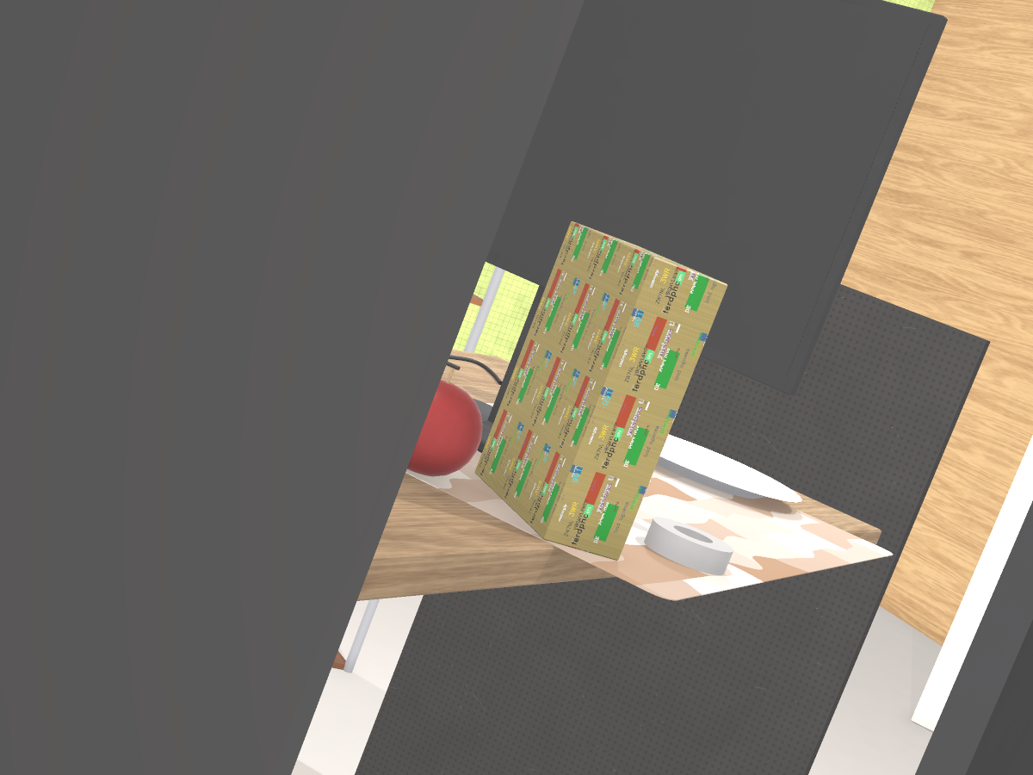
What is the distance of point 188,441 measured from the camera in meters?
0.955

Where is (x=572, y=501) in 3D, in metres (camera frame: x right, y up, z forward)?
(0.038, -0.078, 1.142)

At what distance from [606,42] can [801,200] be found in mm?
253

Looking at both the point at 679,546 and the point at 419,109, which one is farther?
the point at 679,546

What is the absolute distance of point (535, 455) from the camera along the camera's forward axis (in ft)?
3.918

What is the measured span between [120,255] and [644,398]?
1.203ft

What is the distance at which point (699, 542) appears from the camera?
124.3cm

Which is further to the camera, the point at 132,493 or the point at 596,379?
the point at 596,379

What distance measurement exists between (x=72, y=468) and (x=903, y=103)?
2.238 ft

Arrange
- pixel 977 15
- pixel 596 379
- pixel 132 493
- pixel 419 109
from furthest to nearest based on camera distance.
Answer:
pixel 977 15, pixel 596 379, pixel 132 493, pixel 419 109

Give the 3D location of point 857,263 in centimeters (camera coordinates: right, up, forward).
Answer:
(118.2, 43.1, 578.0)

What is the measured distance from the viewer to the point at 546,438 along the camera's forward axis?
118.6 centimetres

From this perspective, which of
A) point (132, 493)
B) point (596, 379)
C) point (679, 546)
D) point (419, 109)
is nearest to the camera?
point (419, 109)

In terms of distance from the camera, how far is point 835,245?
51.08 inches

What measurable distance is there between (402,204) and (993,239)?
15.164 feet

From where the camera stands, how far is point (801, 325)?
4.287 ft

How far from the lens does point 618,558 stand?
1165 millimetres

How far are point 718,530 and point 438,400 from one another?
14.96 inches

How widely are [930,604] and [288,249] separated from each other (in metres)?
4.402

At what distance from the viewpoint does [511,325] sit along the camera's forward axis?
5.477 metres

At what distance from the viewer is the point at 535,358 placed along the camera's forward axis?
1243mm

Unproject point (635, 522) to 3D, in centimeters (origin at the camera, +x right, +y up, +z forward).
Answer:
(9.6, -10.8, 133.9)

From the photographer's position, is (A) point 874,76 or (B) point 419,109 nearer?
(B) point 419,109
